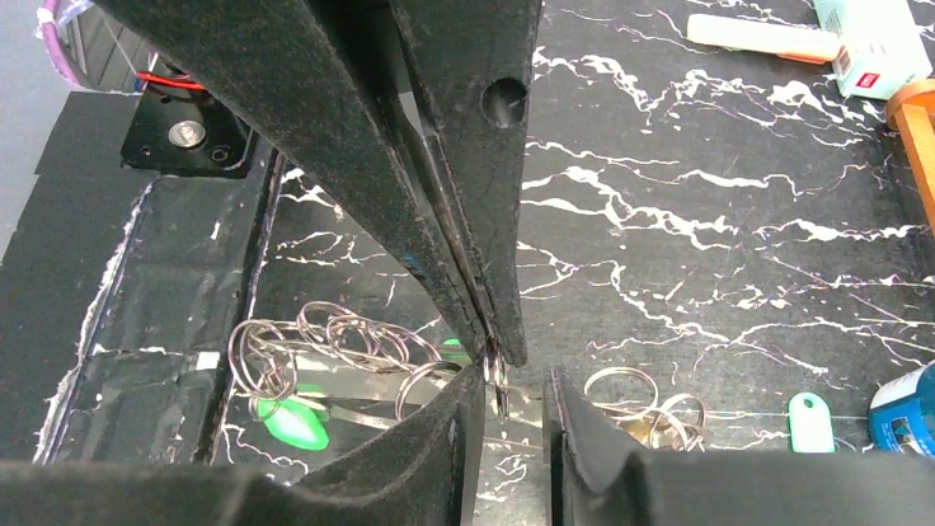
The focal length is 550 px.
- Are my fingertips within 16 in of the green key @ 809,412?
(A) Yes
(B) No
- A
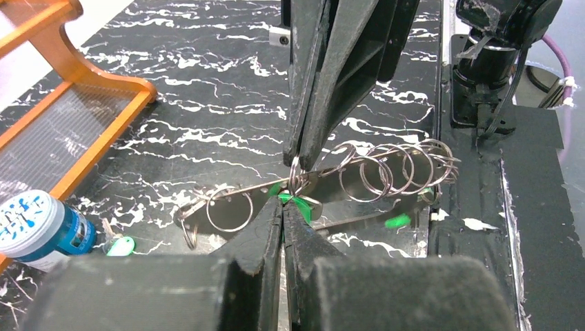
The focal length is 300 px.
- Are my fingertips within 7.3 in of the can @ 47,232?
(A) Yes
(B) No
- B
